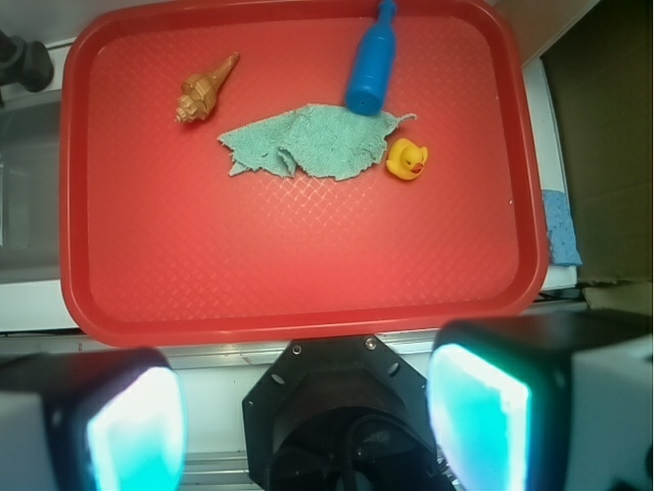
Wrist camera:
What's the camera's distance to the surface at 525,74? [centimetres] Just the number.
31.4
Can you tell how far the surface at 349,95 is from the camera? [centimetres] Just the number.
27.6
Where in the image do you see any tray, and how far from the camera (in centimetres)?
308,256, 29.2 centimeters
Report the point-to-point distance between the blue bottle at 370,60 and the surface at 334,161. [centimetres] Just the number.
8.7
